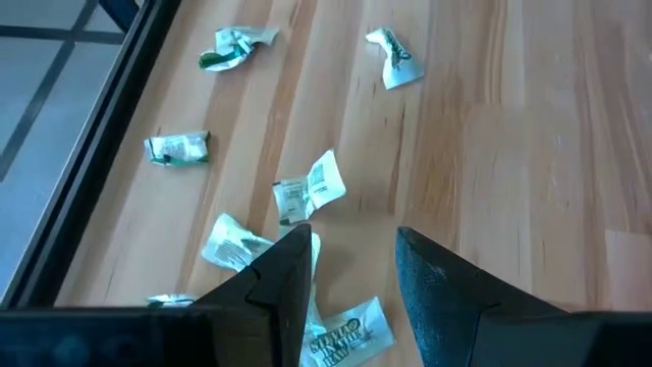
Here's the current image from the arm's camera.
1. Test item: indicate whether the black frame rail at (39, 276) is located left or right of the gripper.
left
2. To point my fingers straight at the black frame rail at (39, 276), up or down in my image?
down
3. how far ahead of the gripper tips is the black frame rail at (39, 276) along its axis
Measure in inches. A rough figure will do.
4 inches
